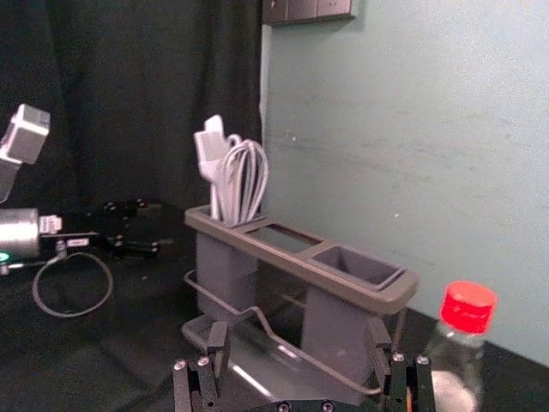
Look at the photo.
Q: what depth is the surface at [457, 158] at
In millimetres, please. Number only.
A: 683
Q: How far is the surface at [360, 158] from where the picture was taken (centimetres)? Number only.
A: 81.9
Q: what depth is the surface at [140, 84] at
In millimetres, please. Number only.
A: 805
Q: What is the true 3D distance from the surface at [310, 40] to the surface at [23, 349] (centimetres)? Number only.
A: 83.0
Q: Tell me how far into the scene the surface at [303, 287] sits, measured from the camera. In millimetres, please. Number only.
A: 546
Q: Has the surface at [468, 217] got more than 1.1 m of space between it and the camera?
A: No.
